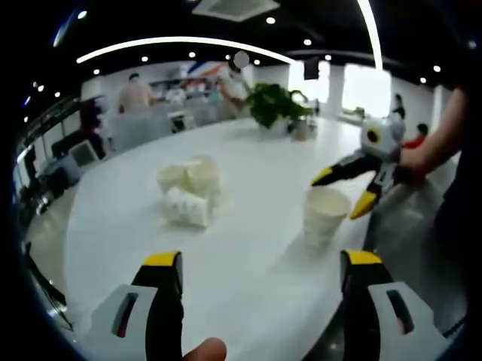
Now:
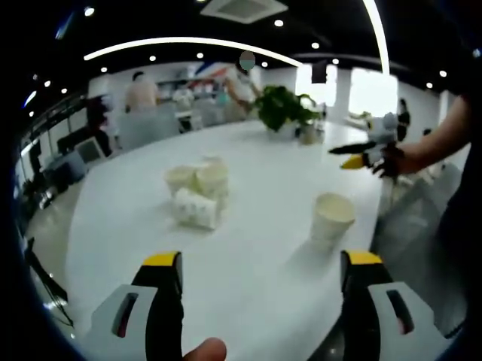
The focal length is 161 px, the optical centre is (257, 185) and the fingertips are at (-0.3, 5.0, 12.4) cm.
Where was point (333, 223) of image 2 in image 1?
[326, 218]
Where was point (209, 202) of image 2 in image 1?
[200, 200]
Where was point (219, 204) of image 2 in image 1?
[211, 202]
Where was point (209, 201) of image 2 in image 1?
[201, 199]
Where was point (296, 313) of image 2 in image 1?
[291, 311]
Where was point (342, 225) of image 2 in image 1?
[335, 219]
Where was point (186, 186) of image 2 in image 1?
[177, 185]
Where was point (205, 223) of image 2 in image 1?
[197, 221]
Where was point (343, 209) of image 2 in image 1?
[336, 203]
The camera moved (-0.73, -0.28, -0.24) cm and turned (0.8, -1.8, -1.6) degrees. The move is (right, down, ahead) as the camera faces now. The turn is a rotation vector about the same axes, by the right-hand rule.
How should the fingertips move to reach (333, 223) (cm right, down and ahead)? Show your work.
In image 1: (326, 218)
Lens distortion: small
Corrected for the turn = (326, 218) rotated by (-0.8, 1.8, 1.6) degrees = (331, 223)
Parallax in x = 331 - 333 = -2 px, too small to triangulate
Depth ≈ 20.5 cm
Right of the camera ≈ 10.8 cm
Down from the camera ≈ 5.5 cm
From the fingertips = (right, down, depth) - fingertips = (10.8, 5.5, 20.5) - (-0.3, 5.0, 12.4) = (11.1, 0.5, 8.1) cm
Is that point where the fingertips would close? no
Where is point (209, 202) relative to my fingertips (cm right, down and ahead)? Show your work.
In image 1: (200, 200)
Lens distortion: small
Corrected for the turn = (200, 200) rotated by (-0.8, 1.8, 1.6) degrees = (205, 201)
Parallax in x = 205 - 209 = -4 px, too small to triangulate
Depth ≈ 29.6 cm
Right of the camera ≈ -9.1 cm
Down from the camera ≈ 3.2 cm
From the fingertips = (right, down, depth) - fingertips = (-9.1, 3.2, 29.6) - (-0.3, 5.0, 12.4) = (-8.8, -1.8, 17.2) cm
Is that point where the fingertips would close? no
